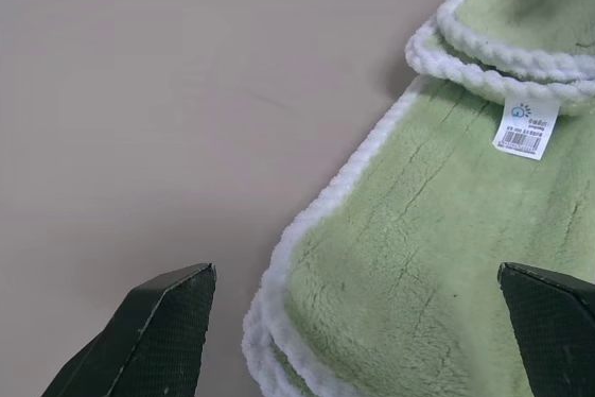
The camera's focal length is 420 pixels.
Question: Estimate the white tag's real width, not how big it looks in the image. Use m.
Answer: approx. 0.022 m

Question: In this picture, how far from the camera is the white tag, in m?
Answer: approx. 0.188 m

